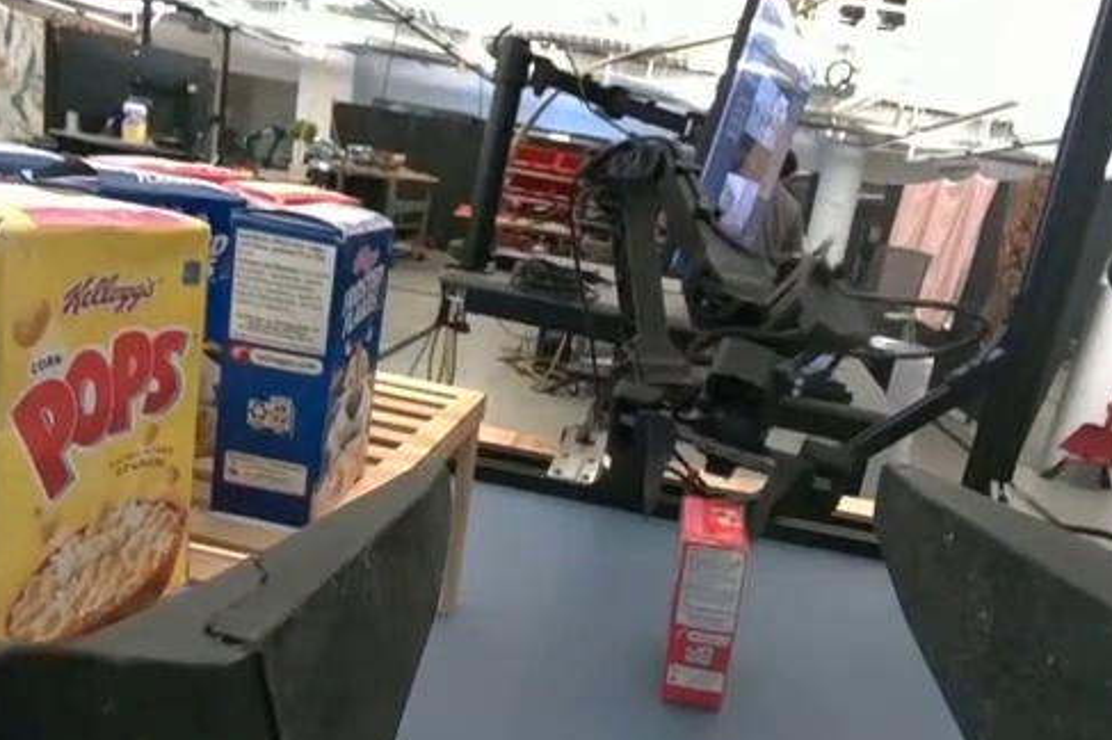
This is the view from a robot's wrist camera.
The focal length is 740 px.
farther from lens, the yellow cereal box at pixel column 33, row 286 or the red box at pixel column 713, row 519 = The red box.
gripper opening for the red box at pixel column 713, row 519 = 4 centimeters.
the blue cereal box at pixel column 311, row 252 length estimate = 12 centimeters.
